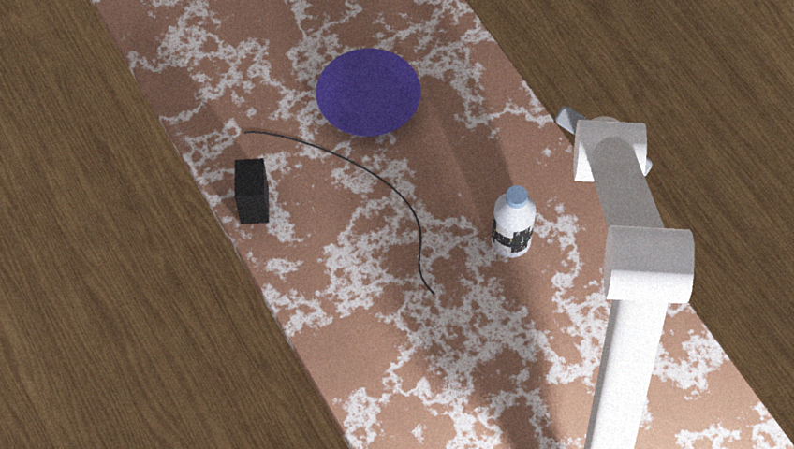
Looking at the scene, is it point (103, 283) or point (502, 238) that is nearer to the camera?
point (502, 238)

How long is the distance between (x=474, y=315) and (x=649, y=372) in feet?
1.805

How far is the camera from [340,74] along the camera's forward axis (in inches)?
86.85

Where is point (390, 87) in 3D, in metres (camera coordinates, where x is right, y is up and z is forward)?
(-0.010, 0.214, 2.202)

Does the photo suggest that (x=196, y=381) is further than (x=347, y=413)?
Yes

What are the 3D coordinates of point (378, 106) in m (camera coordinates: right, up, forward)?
(-0.028, 0.184, 2.186)

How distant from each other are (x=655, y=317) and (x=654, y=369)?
23.07 inches

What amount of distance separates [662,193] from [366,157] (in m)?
1.115

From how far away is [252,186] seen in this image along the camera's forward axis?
2.028 metres

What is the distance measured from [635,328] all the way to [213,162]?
0.912 m

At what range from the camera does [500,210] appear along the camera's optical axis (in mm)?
1982

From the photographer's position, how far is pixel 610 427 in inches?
61.17

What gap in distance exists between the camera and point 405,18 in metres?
2.269

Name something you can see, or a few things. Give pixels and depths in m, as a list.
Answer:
- box (251, 191): 2.025 m
- plate (368, 92): 2.198 m

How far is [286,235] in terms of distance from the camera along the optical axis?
6.839ft

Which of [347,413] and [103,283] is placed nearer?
[347,413]

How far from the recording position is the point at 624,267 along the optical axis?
1.354m

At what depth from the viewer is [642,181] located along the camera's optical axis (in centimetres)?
153.1
